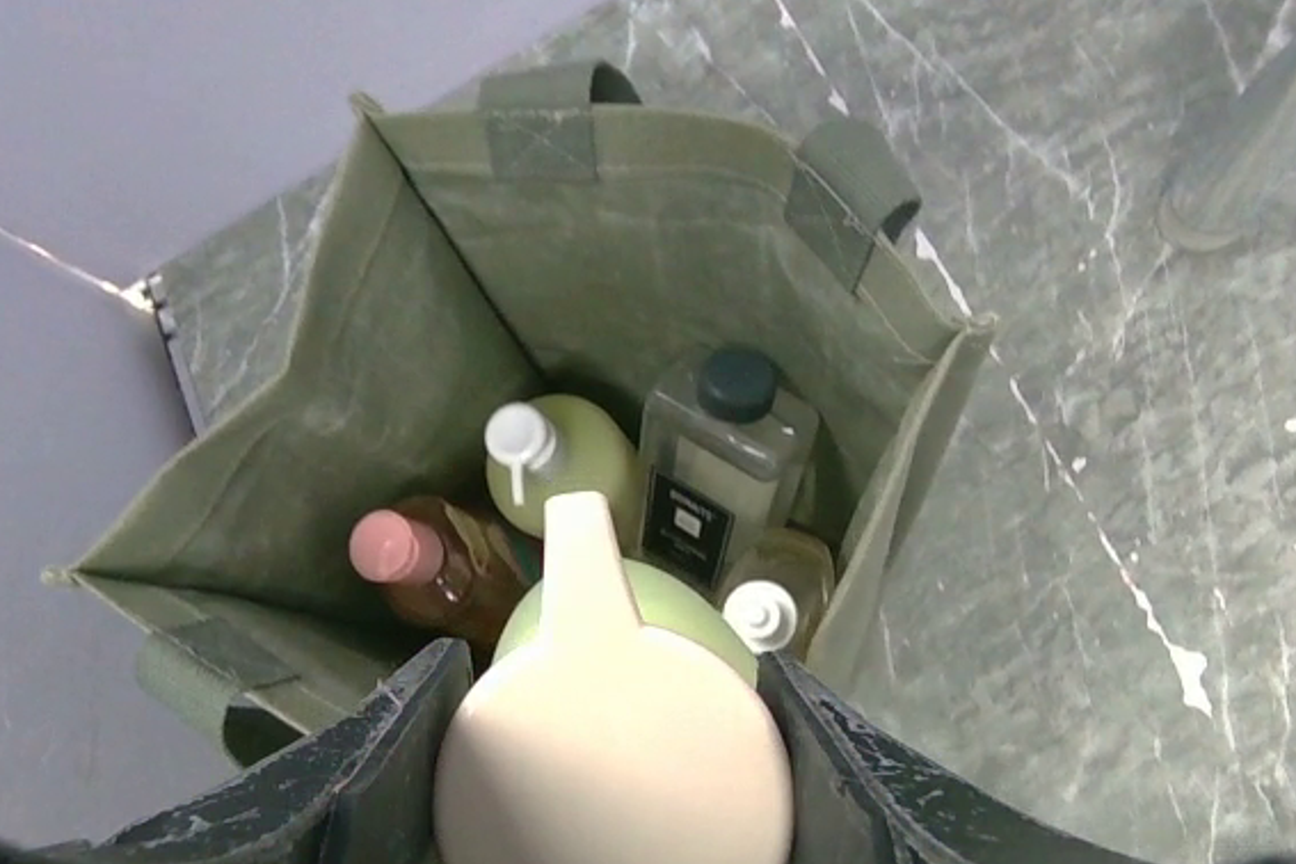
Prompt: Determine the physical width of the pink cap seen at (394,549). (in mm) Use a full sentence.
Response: To grasp the pink cap seen at (394,549), the gripper must open about 40 millimetres.

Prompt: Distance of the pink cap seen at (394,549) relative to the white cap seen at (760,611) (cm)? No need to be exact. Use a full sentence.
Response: In the real scene, the white cap seen at (760,611) and the pink cap seen at (394,549) are separated by 16 centimetres, point to point.

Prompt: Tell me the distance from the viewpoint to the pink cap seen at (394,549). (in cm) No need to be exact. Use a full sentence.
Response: Along the camera's viewing axis, the pink cap seen at (394,549) is 39 centimetres out.

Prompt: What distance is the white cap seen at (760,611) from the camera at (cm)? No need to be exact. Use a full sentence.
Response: Measured from the camera, the white cap seen at (760,611) is 36 centimetres away.

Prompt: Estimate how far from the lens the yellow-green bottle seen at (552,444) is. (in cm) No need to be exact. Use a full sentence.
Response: Seen from the camera, the yellow-green bottle seen at (552,444) lies at a depth of 43 centimetres.

